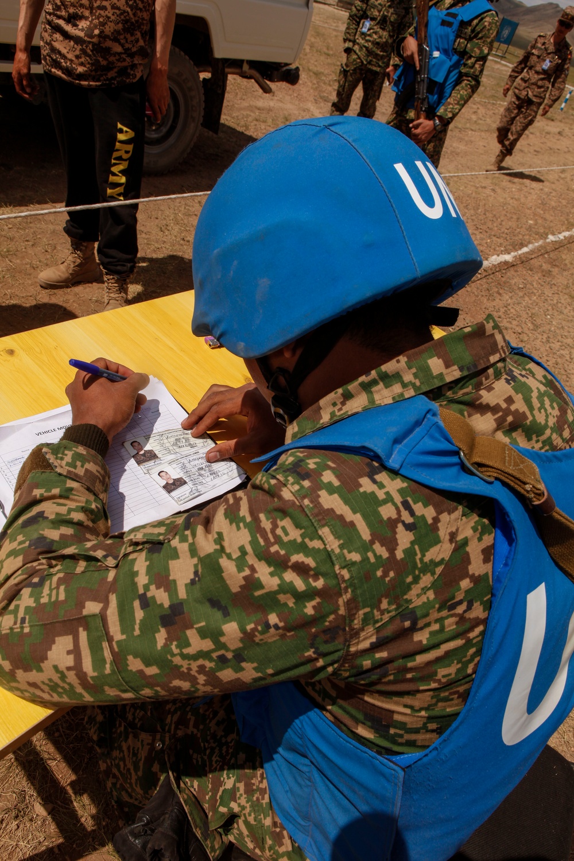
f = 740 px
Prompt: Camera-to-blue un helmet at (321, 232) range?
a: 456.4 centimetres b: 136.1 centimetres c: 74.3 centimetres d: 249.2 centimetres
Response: c

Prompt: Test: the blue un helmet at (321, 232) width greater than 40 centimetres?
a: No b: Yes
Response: a

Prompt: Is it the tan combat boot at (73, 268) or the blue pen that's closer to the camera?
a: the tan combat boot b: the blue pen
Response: b

